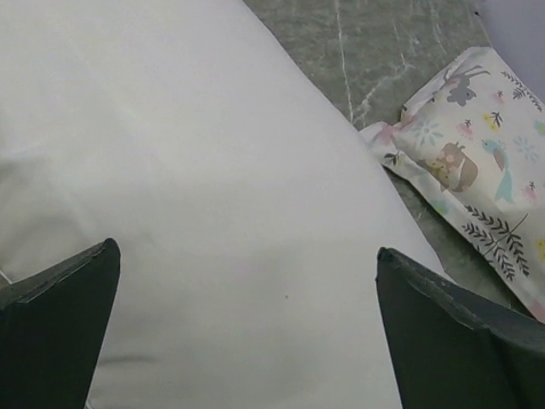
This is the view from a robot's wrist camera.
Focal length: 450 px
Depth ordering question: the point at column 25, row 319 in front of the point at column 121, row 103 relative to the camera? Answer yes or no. yes
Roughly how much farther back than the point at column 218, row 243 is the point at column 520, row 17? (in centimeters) approx. 62.2 cm
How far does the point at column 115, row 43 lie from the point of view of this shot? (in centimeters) approx. 24.8 cm
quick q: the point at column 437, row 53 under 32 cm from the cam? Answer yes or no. no
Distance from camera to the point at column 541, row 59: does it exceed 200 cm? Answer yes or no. no
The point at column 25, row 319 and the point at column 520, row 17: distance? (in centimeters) approx. 100.7 cm
